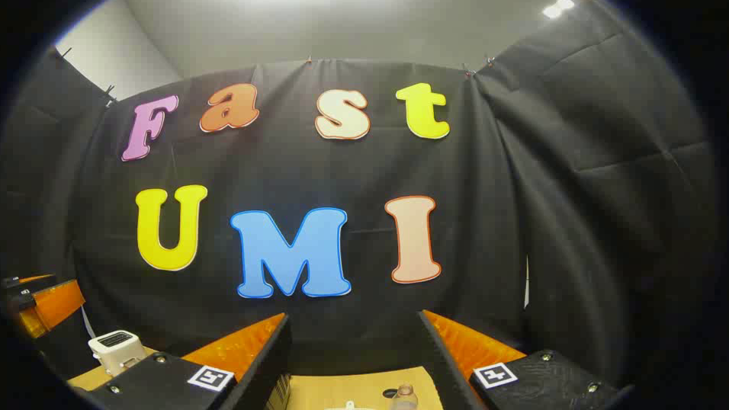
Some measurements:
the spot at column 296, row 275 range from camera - 26.5 in
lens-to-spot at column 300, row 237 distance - 27.4 in
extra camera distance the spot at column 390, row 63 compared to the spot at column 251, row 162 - 8.0 in
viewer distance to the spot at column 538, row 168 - 26.1 in
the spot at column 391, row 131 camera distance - 32.1 in
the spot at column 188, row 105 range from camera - 26.8 in
